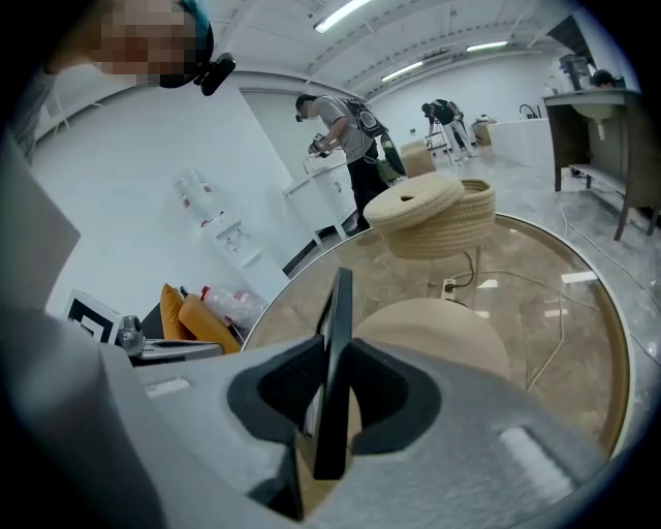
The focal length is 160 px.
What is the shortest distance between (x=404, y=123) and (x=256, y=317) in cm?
587.9

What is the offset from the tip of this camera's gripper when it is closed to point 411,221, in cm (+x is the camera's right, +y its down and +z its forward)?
(10.5, -10.1, 7.8)

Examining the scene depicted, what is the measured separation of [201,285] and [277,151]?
6.130 feet

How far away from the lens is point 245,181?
54.75 inches

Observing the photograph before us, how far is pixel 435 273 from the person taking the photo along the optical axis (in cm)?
68.4

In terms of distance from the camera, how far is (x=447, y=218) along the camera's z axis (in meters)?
0.182

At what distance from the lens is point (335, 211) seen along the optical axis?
1.673 meters

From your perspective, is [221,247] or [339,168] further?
[339,168]

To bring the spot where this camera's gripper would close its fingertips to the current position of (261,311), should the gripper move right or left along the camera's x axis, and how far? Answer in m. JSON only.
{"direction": "left", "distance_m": 0.553}

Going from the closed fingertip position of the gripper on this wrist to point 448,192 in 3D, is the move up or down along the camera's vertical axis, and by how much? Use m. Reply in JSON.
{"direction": "up", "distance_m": 0.134}

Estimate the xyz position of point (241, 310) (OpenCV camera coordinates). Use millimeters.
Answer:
(-692, 381, 1027)

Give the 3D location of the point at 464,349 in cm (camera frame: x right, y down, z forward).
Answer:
(35.2, 24.6, 31.6)

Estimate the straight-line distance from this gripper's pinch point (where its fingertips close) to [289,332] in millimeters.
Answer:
336

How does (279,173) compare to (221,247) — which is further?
(279,173)

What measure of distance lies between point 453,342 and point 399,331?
0.163 metres

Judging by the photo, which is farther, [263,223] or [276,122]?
[276,122]

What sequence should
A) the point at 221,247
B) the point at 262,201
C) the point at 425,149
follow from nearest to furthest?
1. the point at 221,247
2. the point at 262,201
3. the point at 425,149

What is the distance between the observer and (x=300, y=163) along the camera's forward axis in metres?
1.968

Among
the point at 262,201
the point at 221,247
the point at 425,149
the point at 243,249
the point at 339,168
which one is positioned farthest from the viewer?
the point at 425,149

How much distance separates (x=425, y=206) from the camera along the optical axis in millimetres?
169

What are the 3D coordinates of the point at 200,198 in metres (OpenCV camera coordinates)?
(-1.026, -0.463, 0.939)

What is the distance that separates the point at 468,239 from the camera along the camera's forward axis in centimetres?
18.6

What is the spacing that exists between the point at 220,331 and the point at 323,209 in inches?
56.45

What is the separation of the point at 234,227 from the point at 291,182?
1059mm

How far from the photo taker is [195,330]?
624 mm

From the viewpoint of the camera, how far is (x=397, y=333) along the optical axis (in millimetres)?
437

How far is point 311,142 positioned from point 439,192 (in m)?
2.983
